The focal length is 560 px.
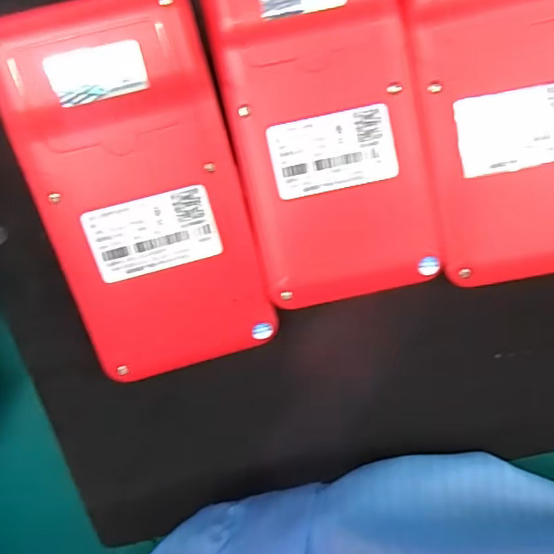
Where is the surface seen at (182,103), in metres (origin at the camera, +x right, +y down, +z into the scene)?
(-0.028, -0.053, 0.172)

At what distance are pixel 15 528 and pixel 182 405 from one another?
136 millimetres

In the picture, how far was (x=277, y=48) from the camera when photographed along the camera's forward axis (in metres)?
0.18

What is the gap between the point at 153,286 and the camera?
0.19 m

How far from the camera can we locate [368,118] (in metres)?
0.18

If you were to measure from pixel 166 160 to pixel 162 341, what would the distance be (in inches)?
2.47

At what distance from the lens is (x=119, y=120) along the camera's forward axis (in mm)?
169

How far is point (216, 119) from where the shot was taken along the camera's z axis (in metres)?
0.18

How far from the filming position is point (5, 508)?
27.9 cm

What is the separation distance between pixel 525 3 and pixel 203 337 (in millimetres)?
149

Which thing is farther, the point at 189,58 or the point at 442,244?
the point at 442,244

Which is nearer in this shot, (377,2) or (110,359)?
(377,2)

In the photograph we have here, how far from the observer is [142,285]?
0.625 feet

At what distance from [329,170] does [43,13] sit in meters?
0.10

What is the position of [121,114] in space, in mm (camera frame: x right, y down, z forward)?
(-46, -49, 169)

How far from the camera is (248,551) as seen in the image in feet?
0.55

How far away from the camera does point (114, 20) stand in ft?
0.53

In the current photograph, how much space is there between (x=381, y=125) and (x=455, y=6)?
0.04m

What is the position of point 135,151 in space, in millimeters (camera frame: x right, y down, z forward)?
(-43, -39, 174)
